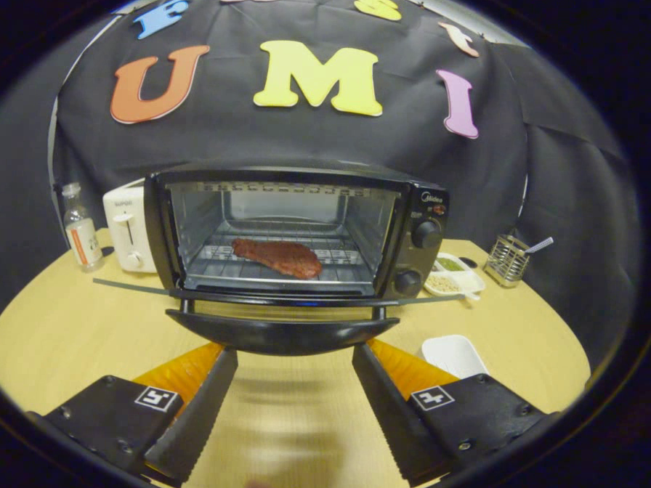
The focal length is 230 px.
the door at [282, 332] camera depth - 10 cm
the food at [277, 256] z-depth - 29 cm
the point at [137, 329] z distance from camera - 20 cm
